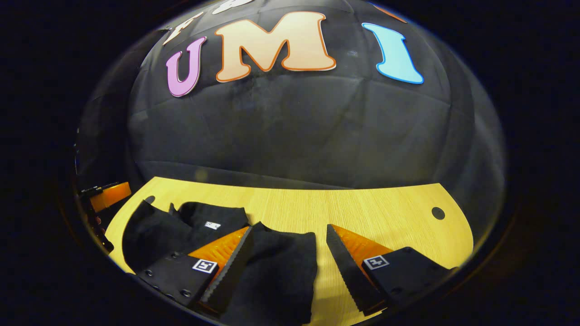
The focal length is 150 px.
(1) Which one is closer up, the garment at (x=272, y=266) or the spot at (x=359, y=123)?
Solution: The garment at (x=272, y=266)
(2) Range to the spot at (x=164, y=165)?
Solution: 22.0 inches
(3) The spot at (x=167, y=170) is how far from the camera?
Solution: 22.6 inches
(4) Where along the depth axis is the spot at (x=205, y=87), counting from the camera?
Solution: 13.9 inches
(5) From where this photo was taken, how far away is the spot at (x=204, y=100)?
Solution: 15.0 inches
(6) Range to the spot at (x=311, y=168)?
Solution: 17.2 inches
